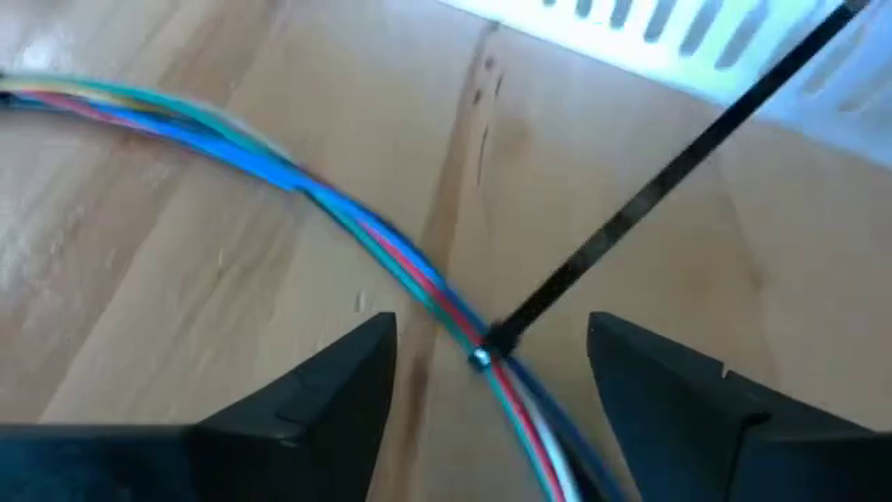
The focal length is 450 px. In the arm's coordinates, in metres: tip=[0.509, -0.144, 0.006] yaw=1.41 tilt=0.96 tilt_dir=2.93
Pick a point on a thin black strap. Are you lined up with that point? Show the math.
Thin black strap: at (506, 332)
Going straight down, the gripper lands at: (486, 348)
Error right in the picture ~ 0.006 m
Error up in the picture ~ 0.005 m
Picture right, in the arm's axes = (cos(yaw), sin(yaw)) = (cos(1.41), sin(1.41)) = (0.160, 0.987)
Picture up, in the arm's axes = (-sin(yaw), cos(yaw)) = (-0.987, 0.160)
Move = error right * picture right + error up * picture up = 0.006 * (0.160, 0.987) + 0.005 * (-0.987, 0.160) = (-0.004, 0.007) m
Goal = tip + move = (0.509, -0.144) + (-0.004, 0.007) = (0.505, -0.137) m
Distance to move = sqrt((-0.004)**2 + 0.007**2) = 0.008 m
Lined up (within 0.02 m)? 0.008 < 0.02, so yes
